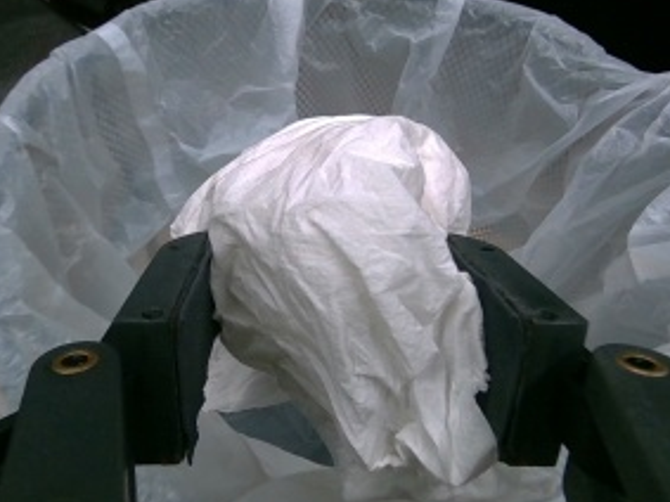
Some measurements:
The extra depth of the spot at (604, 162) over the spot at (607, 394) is 13 cm.
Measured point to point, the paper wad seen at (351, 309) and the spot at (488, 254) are 3 cm apart.
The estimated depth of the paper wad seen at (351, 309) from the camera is 9 cm.
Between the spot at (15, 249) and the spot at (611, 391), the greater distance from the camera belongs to the spot at (15, 249).
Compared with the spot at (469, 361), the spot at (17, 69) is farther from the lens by 148 cm.
